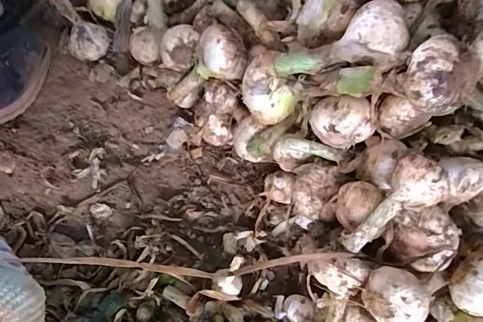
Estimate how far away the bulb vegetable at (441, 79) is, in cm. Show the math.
Edges: (462, 42), (416, 108)
Actual span ≈ 6.2 cm
Apparent span = √((462 - 416)² + (108 - 42)²) = 80 px
Focal length ≈ 370 px
Distance = focal length · actual span / apparent span = 370 · 6.2 / 80 = 28.7 cm
